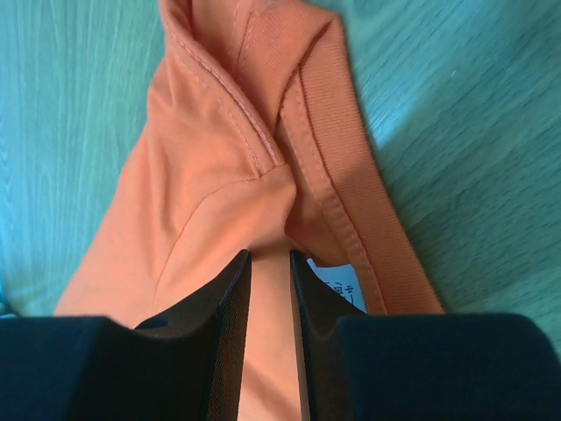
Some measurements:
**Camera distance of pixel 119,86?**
about 18.1 cm

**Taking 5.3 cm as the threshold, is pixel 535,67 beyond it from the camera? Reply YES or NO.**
YES

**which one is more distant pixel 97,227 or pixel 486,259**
pixel 97,227

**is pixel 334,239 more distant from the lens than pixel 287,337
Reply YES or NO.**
NO

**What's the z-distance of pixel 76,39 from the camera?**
about 18.8 cm

